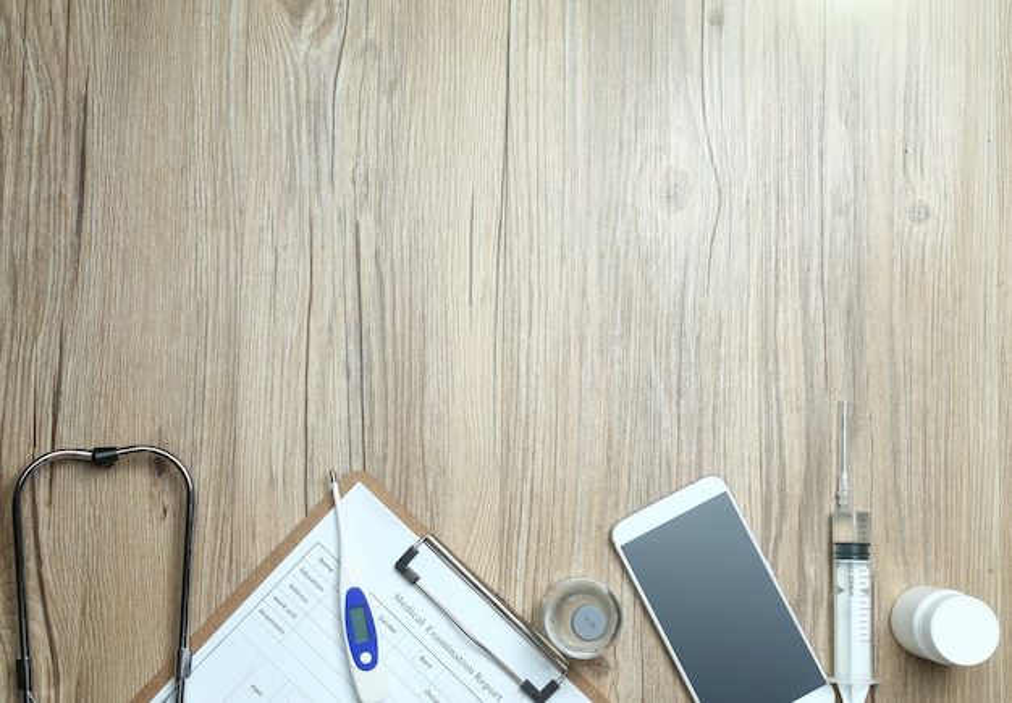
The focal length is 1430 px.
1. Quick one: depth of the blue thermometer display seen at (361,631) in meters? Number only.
0.799
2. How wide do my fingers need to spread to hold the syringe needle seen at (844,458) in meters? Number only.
0.006
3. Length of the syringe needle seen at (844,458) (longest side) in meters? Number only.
0.062
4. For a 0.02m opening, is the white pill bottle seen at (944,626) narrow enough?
nope
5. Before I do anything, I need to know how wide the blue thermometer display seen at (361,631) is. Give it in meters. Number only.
0.016
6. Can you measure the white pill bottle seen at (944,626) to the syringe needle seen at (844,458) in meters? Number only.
0.107
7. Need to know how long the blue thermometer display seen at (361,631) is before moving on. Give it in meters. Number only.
0.046
